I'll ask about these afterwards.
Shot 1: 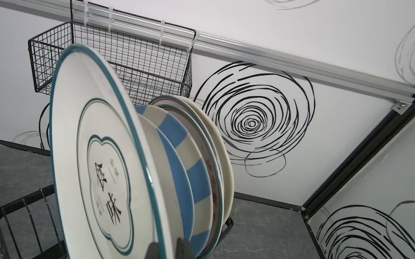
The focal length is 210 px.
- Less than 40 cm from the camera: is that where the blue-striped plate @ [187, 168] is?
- Yes
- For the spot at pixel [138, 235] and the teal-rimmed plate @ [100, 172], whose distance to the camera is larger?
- The teal-rimmed plate @ [100, 172]
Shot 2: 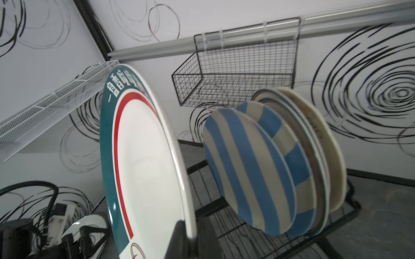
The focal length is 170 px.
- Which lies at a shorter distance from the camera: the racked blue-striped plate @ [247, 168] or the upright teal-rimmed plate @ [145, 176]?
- The upright teal-rimmed plate
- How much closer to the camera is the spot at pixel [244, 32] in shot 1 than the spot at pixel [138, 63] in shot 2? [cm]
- 22.1 cm
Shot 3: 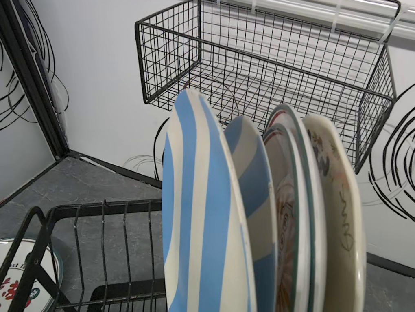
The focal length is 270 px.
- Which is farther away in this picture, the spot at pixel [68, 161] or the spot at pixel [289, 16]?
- The spot at pixel [68, 161]
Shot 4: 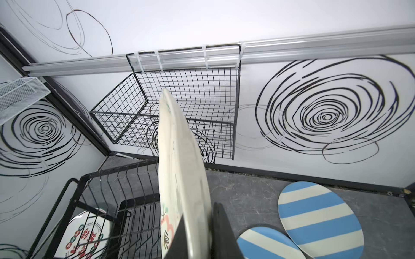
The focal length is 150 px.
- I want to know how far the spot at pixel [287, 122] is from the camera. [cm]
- 41.6 cm
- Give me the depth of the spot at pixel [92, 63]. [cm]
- 38.4 cm
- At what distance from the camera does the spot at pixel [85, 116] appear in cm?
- 66.4 cm
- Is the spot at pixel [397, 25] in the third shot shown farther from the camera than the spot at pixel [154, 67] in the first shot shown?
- No
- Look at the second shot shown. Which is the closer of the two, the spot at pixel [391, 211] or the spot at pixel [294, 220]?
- The spot at pixel [294, 220]
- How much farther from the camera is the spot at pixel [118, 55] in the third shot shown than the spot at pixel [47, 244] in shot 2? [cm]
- 23.7 cm
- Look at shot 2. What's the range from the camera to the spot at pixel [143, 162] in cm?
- 17.2 cm
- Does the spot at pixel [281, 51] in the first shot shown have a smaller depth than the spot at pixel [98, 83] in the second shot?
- Yes
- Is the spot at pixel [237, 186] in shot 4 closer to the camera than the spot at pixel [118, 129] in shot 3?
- Yes
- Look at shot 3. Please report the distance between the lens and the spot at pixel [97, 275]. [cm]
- 52.2 cm
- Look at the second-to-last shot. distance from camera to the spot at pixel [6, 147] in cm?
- 70.0 cm
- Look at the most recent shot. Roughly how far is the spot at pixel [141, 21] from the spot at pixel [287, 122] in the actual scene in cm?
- 43.9 cm
